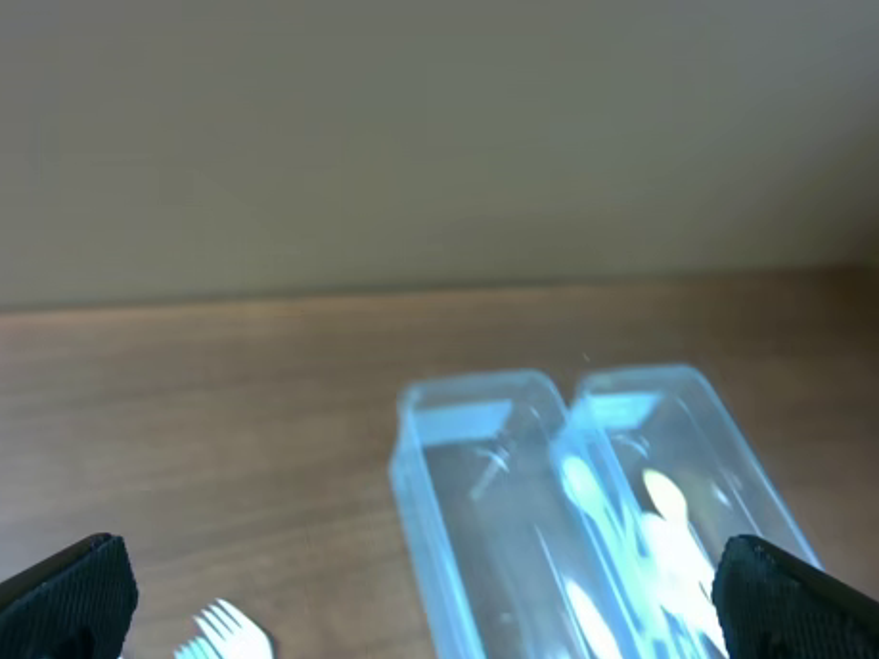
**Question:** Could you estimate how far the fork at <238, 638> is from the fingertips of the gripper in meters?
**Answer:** 0.383 meters.

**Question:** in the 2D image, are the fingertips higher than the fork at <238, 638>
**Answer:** Yes.

